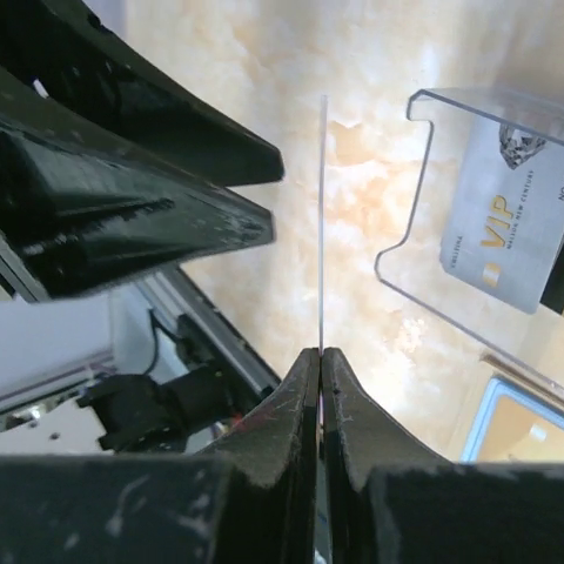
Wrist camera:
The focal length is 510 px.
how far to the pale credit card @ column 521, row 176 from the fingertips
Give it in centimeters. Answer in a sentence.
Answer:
Measured from the fingertips, the pale credit card @ column 521, row 176 is 13.4 cm away.
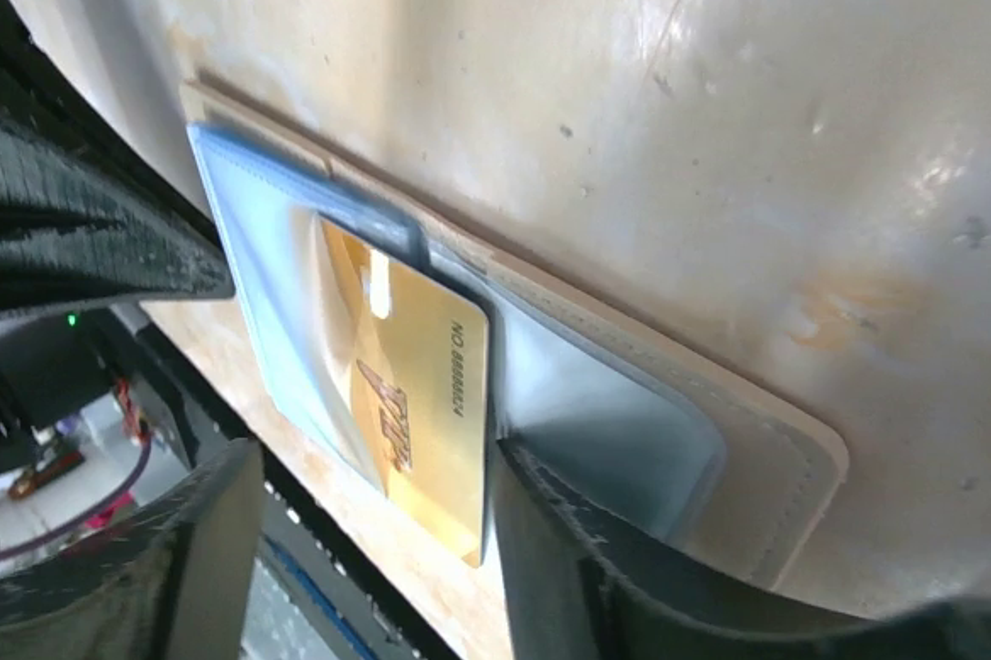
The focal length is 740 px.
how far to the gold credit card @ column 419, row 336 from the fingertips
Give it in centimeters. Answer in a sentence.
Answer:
Measured from the fingertips, the gold credit card @ column 419, row 336 is 2.5 cm away.
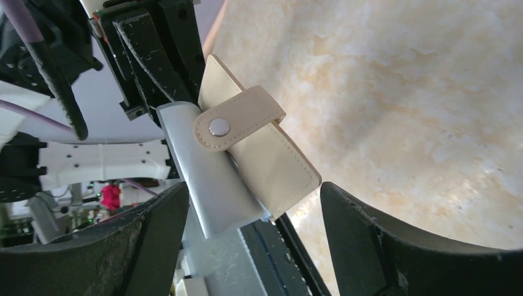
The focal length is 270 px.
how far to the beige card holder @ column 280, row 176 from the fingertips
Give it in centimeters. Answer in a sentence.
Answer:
Measured from the fingertips, the beige card holder @ column 280, row 176 is 1.8 cm away.
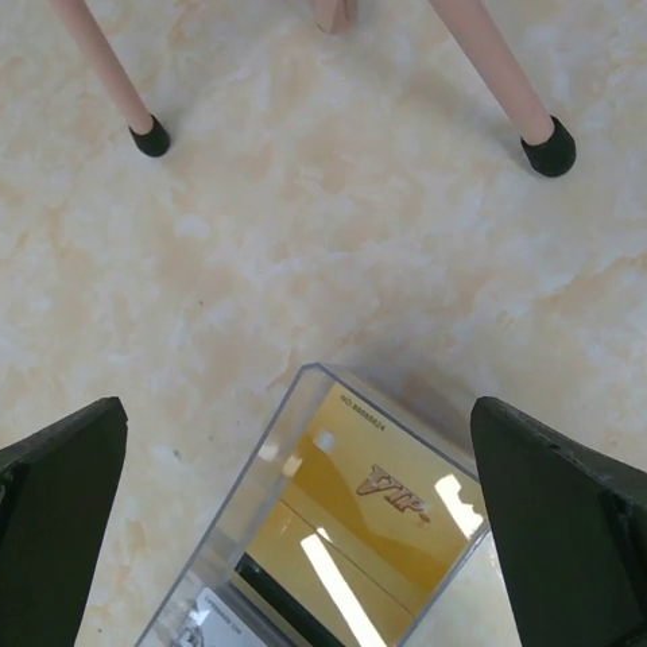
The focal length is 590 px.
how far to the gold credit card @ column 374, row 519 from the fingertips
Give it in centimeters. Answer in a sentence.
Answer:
Measured from the fingertips, the gold credit card @ column 374, row 519 is 12.9 cm away.
